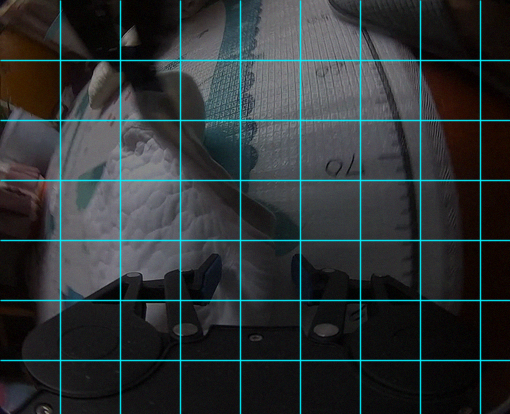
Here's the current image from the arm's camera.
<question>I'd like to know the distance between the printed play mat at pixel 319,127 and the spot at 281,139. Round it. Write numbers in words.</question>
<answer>Three centimetres.</answer>
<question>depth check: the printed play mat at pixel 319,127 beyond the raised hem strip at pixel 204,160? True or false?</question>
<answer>True.</answer>
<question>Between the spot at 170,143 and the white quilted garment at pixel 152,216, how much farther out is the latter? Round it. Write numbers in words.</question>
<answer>Three centimetres.</answer>
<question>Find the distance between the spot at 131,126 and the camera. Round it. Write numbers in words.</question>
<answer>Twenty-two centimetres.</answer>
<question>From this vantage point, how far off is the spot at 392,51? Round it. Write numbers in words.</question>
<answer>Fifteen centimetres.</answer>
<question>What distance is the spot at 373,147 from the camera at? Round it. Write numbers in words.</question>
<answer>Fifteen centimetres.</answer>
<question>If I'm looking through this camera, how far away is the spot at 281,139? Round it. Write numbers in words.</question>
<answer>Nineteen centimetres.</answer>
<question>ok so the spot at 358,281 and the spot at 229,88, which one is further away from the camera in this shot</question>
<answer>The spot at 229,88.</answer>
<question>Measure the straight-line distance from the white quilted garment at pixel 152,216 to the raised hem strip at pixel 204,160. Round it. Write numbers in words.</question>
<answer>Six centimetres.</answer>
